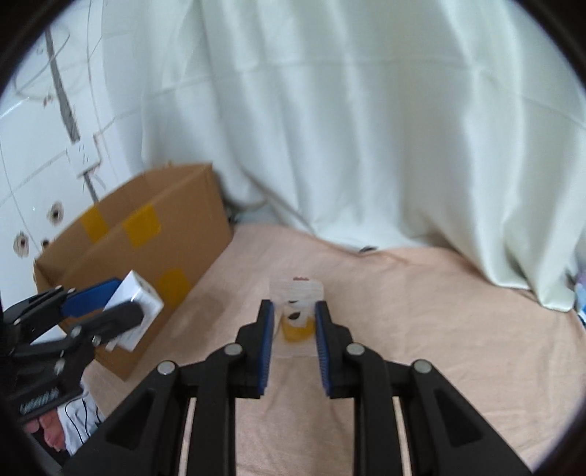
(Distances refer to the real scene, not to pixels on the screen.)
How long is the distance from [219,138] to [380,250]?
0.307m

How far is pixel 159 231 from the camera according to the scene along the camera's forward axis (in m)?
0.257

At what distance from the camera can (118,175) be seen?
1.453 feet

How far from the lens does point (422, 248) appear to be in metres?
0.317

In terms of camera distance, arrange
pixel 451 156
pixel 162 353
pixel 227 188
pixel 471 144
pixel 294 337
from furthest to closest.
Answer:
pixel 227 188
pixel 162 353
pixel 451 156
pixel 471 144
pixel 294 337

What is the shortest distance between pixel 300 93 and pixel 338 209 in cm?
18.3

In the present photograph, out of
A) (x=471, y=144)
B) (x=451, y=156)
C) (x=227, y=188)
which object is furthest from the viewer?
(x=227, y=188)

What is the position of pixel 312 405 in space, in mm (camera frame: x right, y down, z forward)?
(19, 158, 189)

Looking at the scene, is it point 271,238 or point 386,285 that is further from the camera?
point 271,238

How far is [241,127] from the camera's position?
27.3cm

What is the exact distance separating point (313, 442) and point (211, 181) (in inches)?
14.59

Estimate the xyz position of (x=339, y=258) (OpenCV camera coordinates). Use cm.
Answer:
(7.2, 1.5, 34.5)

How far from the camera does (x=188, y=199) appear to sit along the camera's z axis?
29.3 cm

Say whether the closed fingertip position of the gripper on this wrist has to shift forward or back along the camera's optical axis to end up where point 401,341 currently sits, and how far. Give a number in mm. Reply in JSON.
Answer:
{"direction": "forward", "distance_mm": 94}

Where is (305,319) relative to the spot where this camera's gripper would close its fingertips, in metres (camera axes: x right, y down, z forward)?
(0.005, 0.002, -0.012)

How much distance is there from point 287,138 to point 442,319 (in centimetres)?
31.1

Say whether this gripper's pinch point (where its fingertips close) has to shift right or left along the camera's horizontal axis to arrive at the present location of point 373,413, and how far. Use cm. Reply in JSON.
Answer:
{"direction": "right", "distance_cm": 2.0}

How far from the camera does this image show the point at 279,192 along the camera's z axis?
0.334m

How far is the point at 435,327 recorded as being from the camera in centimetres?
22.5

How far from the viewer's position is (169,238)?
27.6cm

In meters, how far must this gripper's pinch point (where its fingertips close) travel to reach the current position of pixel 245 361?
0.058

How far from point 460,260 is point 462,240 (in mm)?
94

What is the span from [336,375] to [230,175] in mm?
353

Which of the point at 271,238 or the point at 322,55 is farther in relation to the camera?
the point at 271,238

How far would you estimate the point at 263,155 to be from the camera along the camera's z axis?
29.8 cm

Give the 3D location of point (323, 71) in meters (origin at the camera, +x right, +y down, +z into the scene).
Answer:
(0.036, -0.214, 0.211)
